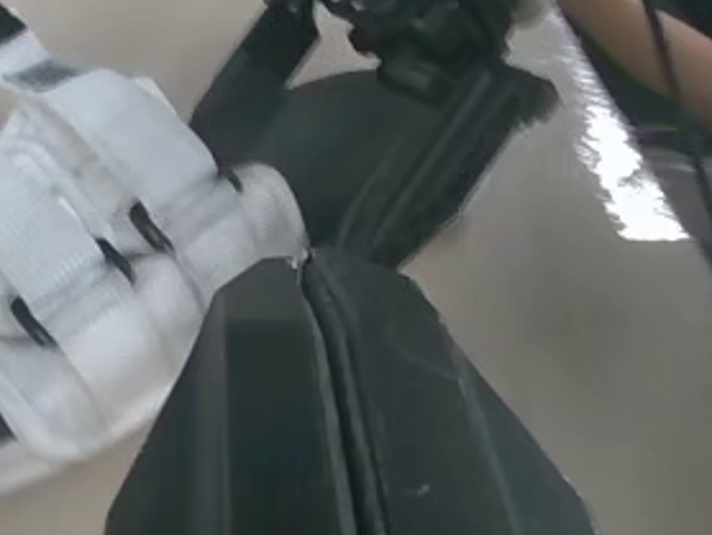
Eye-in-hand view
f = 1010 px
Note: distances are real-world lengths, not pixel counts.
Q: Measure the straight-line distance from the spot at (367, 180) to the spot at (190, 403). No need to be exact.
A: approximately 9 in
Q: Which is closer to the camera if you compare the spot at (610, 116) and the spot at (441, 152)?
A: the spot at (441, 152)
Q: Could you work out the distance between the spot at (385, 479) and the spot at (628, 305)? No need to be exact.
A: approximately 11 in
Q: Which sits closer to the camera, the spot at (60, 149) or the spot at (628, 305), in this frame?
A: the spot at (60, 149)
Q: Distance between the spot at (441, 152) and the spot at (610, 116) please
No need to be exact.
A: approximately 8 in
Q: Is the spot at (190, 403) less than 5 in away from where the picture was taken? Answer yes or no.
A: yes
